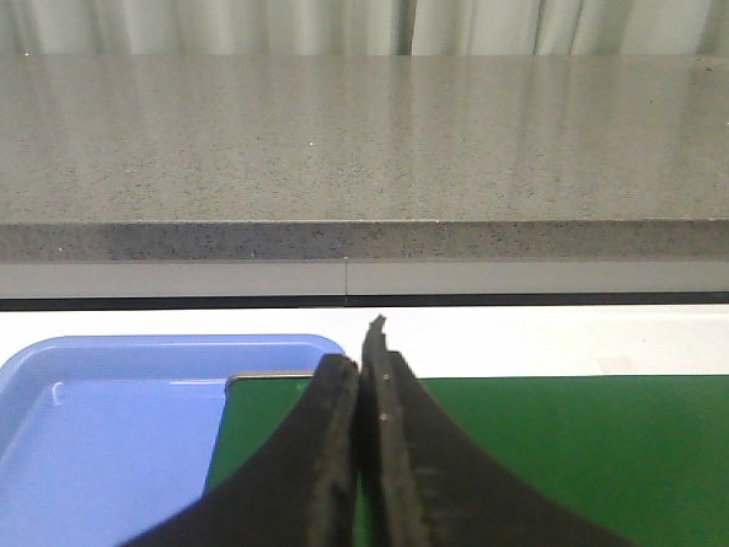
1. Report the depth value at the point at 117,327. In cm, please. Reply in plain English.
The z-distance from the camera to the point at 117,327 is 54.9 centimetres.
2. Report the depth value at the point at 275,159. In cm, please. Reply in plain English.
The z-distance from the camera to the point at 275,159 is 65.5 centimetres.
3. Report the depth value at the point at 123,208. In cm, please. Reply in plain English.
The z-distance from the camera to the point at 123,208 is 54.5 centimetres.
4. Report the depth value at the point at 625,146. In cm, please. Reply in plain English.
The z-distance from the camera to the point at 625,146 is 69.5 centimetres.
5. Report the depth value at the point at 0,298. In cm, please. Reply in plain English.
The z-distance from the camera to the point at 0,298 is 57.1 centimetres.
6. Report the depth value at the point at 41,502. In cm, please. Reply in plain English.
The z-distance from the camera to the point at 41,502 is 39.4 centimetres.
